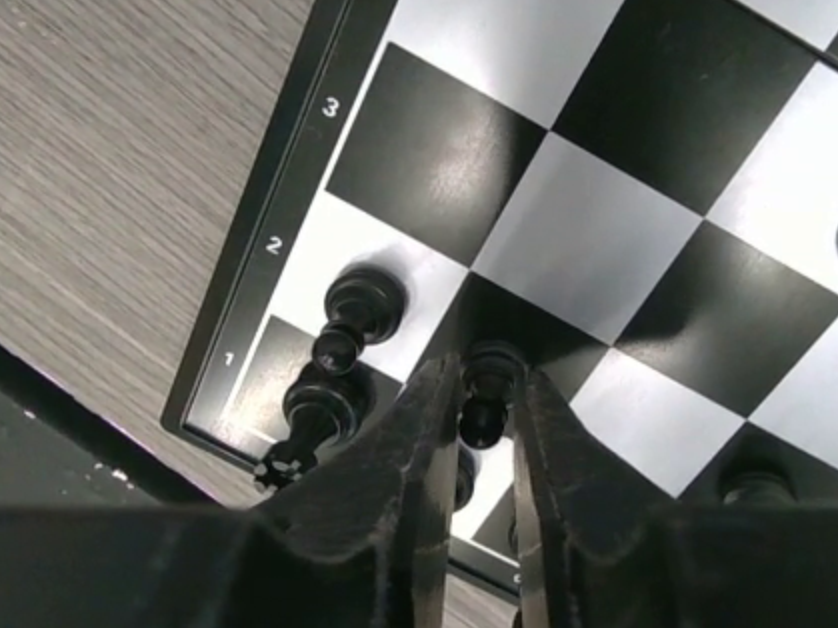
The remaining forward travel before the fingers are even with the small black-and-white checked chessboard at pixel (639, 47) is 30 mm.
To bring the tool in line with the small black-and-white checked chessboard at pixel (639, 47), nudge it right.
